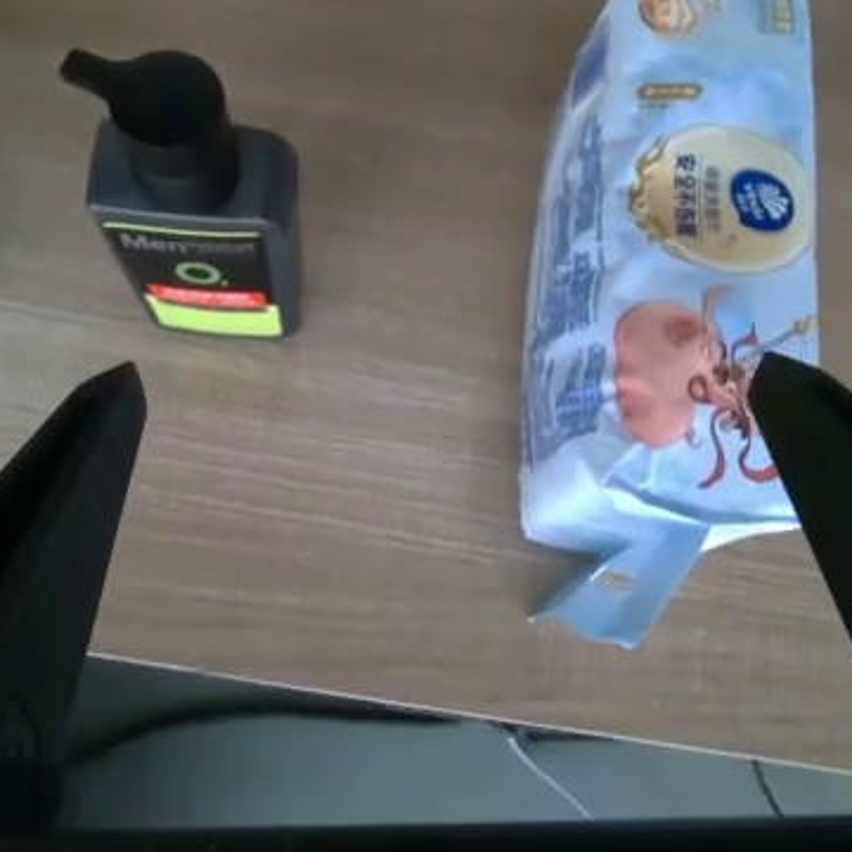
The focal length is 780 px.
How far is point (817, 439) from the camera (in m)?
0.102
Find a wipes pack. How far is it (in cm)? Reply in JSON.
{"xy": [673, 287], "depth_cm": 23.7}
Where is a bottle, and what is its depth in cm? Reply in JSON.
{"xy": [192, 176], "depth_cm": 22.5}
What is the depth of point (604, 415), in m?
0.232
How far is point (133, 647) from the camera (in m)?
0.301
